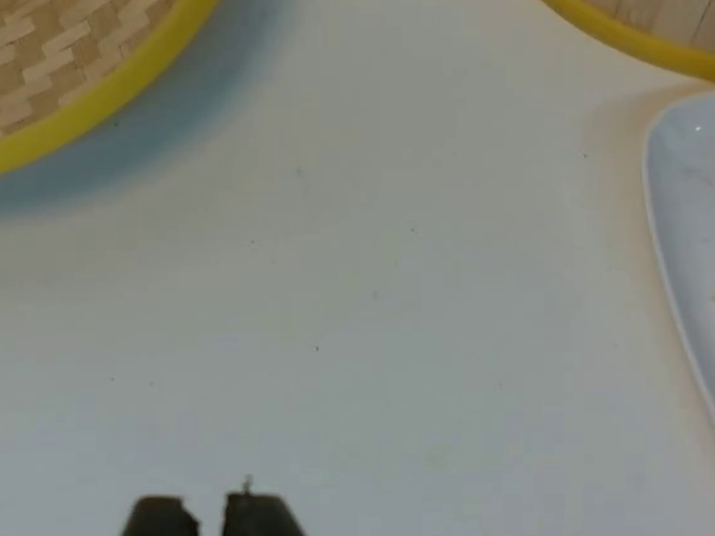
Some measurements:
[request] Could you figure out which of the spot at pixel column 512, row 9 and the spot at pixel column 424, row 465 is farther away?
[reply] the spot at pixel column 512, row 9
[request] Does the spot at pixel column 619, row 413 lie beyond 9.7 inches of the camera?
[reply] yes
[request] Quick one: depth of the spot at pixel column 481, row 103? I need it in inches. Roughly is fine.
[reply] 22 inches
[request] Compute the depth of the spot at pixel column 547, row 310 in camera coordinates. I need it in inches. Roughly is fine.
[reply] 20 inches
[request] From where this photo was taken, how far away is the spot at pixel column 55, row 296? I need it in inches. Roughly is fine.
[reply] 19 inches
